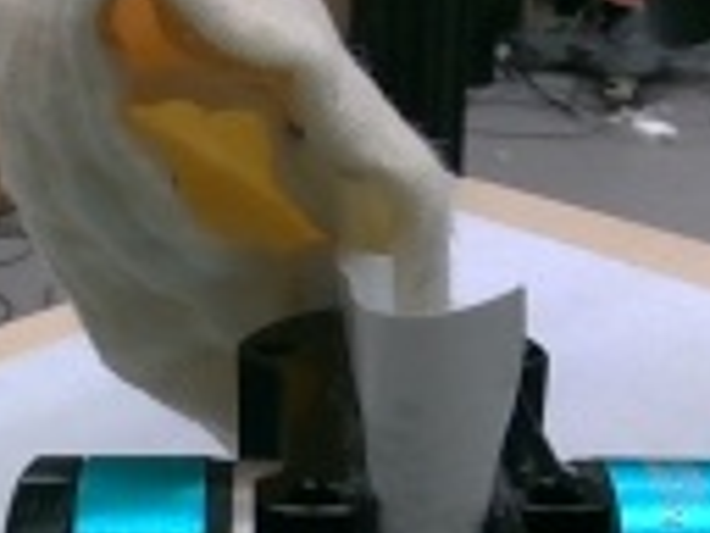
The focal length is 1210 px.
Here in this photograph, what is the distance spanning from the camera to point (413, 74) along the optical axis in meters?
1.629

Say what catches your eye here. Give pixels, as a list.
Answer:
- cloth [196, 58]

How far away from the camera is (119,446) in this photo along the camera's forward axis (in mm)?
460

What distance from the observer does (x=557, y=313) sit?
0.583 m

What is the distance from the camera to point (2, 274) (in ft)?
7.698

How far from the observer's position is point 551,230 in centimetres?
71.9

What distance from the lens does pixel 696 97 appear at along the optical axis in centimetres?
366.8

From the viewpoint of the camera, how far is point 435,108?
1624 millimetres
